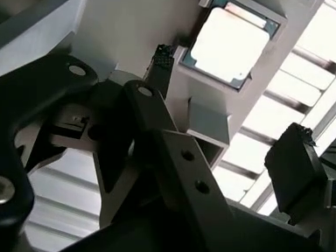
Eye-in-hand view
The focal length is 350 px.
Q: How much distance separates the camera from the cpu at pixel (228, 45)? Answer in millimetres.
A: About 227 mm.
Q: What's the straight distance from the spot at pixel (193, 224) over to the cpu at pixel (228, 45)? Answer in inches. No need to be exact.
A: About 7 in.
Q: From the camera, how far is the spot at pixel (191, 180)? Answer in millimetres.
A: About 80 mm.
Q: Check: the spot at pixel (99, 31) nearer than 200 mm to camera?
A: No.
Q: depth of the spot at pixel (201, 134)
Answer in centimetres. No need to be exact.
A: About 24 cm.
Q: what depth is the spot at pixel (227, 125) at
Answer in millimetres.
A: About 279 mm.
